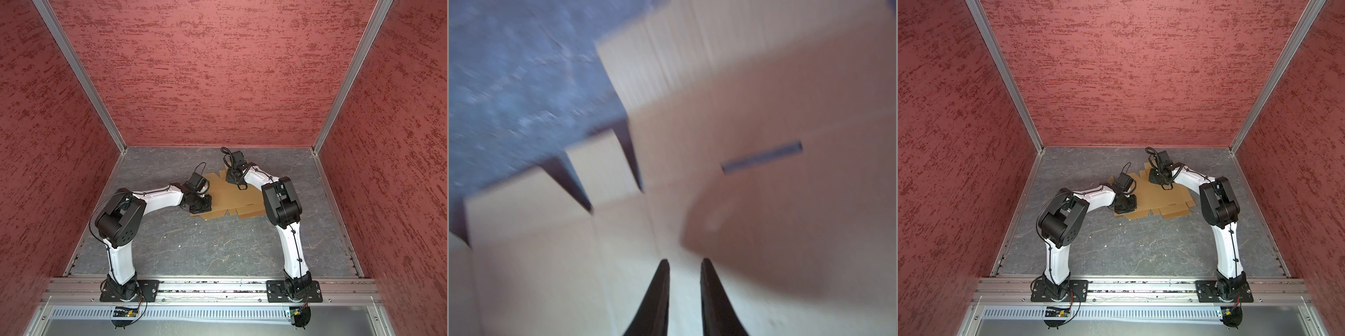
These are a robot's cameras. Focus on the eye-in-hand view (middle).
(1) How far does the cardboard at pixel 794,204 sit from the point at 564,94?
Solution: Estimated: 6.7 inches.
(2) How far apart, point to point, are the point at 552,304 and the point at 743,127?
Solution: Around 7.3 inches, point to point.
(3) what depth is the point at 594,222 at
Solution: Around 5.5 inches.
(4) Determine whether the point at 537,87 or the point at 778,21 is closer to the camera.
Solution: The point at 778,21.
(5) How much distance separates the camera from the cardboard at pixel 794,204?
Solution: Close to 3.8 inches.
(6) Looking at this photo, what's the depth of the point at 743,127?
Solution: Somewhere near 4.1 inches.
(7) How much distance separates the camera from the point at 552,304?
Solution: Roughly 6.0 inches.
